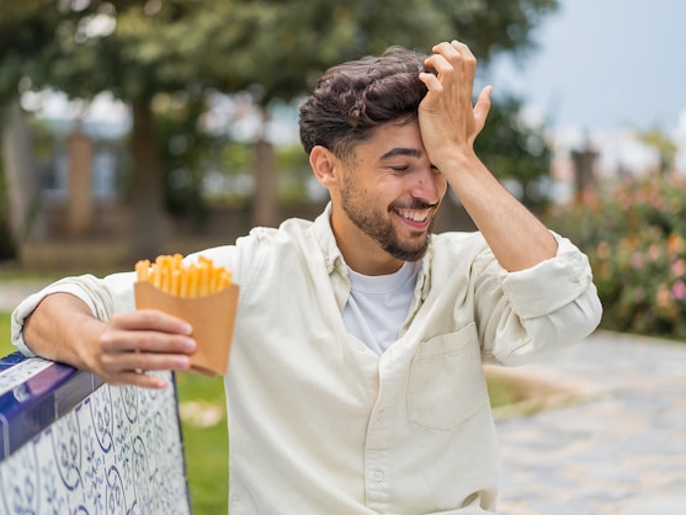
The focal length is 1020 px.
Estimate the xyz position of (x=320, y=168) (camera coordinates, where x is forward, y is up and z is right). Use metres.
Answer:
(2.16, 0.19, -0.05)

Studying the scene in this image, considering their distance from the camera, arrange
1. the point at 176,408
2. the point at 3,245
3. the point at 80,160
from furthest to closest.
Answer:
1. the point at 80,160
2. the point at 3,245
3. the point at 176,408

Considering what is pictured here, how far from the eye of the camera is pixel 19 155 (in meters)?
15.4

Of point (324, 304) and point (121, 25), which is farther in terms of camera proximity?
point (121, 25)

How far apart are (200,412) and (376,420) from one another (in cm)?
417

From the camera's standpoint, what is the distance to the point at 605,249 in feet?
32.7

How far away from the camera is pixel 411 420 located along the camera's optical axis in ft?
6.60

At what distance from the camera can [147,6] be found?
12.8 metres

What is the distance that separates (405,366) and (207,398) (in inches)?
181

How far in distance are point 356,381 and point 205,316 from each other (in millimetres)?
647

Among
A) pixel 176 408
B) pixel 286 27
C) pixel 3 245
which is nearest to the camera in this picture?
pixel 176 408

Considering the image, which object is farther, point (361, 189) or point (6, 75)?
point (6, 75)

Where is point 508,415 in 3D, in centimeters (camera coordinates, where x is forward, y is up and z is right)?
(588, -91, 95)

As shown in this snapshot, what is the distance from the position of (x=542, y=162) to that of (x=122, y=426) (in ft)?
56.5

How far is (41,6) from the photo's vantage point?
12.8 m

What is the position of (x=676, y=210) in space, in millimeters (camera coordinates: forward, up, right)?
(9415, 436, 3072)

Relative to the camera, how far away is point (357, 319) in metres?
2.08

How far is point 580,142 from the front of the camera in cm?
1852

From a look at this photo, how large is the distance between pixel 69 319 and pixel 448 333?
76 centimetres

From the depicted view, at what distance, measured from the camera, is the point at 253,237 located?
212 cm

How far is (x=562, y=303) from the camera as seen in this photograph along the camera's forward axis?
1882 mm

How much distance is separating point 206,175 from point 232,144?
867 mm

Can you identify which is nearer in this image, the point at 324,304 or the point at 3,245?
the point at 324,304
